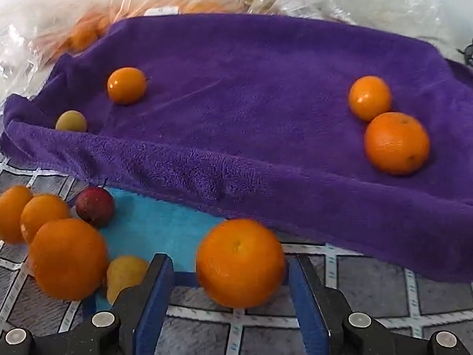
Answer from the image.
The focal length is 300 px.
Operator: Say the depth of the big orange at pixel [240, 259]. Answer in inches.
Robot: 4.3 in
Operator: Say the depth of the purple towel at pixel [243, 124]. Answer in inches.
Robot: 8.1 in
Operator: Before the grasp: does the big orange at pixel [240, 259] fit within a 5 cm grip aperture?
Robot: yep
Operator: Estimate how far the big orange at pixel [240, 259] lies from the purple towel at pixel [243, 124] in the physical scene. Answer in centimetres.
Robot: 11.9 cm
